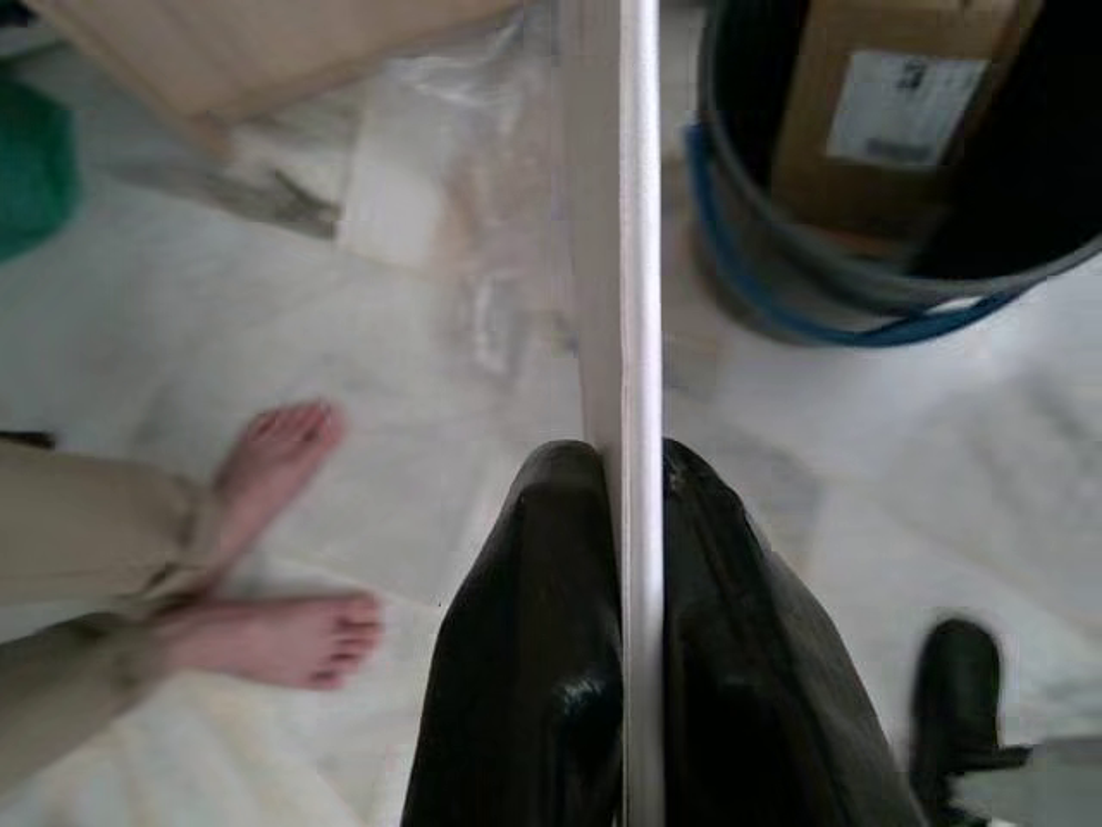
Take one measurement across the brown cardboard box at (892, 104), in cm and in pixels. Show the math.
Actual span ≈ 14.3 cm
Edge pixels: (792, 81), (976, 124)
Apparent span = √((976 − 792)² + (124 − 81)²) = 189 px
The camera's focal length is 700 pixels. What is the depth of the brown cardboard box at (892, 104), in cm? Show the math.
Depth = focal length × actual span ÷ apparent span = 700 × 14.3 ÷ 189 = 53.0 cm
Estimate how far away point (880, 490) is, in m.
0.67
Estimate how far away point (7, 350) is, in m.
0.86
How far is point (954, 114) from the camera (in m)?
0.53
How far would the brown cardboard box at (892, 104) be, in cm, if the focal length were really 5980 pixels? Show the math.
Depth = focal length × actual span ÷ apparent span = 5980 × 14.3 ÷ 189 = 452.5 cm
